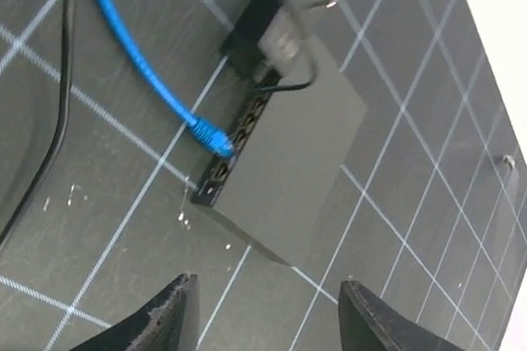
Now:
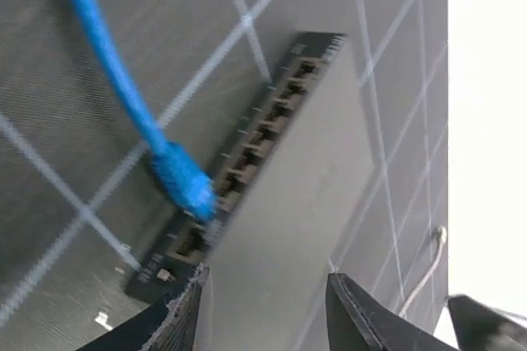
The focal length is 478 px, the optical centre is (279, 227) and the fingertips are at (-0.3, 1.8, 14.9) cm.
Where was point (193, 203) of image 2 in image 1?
[217, 149]
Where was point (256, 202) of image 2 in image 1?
[254, 143]
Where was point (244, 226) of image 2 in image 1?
[248, 158]
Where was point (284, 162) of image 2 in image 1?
[273, 117]
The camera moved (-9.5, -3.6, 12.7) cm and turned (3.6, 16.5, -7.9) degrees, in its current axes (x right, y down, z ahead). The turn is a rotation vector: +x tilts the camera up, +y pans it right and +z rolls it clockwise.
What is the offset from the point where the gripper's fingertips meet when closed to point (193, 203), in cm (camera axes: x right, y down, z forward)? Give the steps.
Match in image 1: (217, 149)
Lens distortion: small
Corrected for the turn = (217, 149) rotated by (-3.6, -16.5, 7.9) degrees = (80, 156)
Parallax in x = 80 - 193 = -113 px
Pixels from centre = 80 - 279 = -199 px
Depth = (focal length * move right - pixels from centre * move ahead) / parallax = (478 * (-9.5) - (-199) * 12.7) / (-113) = (-4541 - (-2527.3)) / (-113) = -2013.7 / (-113) = 17.8 cm
Right of the camera = (x - centre x) * depth / focal length = (193 - 279) * 17.8 / 478 = -3.2 cm
Down from the camera = (y - centre y) * depth / focal length = (203 - 227) * 17.8 / 478 = -0.9 cm
Offset = (right, down, depth) - fingertips = (-3.2, -0.9, 17.8) - (-0.3, 1.8, 14.9) = (-2.9, -2.7, 2.9) cm
Between the fingers? no
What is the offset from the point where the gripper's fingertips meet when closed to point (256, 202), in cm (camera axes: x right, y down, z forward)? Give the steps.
Match in image 1: (254, 143)
Lens distortion: small
Corrected for the turn = (254, 143) rotated by (-3.6, -16.5, 7.9) degrees = (122, 157)
Parallax in x = 122 - 256 = -134 px
Pixels from centre = 122 - 279 = -157 px
Depth = (focal length * move right - pixels from centre * move ahead) / parallax = (478 * (-9.5) - (-157) * 12.7) / (-134) = (-4541 - (-1993.9)) / (-134) = -2547.1 / (-134) = 19.0 cm
Right of the camera = (x - centre x) * depth / focal length = (256 - 279) * 19.0 / 478 = -0.9 cm
Down from the camera = (y - centre y) * depth / focal length = (202 - 227) * 19.0 / 478 = -1.0 cm
Offset = (right, down, depth) - fingertips = (-0.9, -1.0, 19.0) - (-0.3, 1.8, 14.9) = (-0.6, -2.8, 4.1) cm
Between the fingers? no
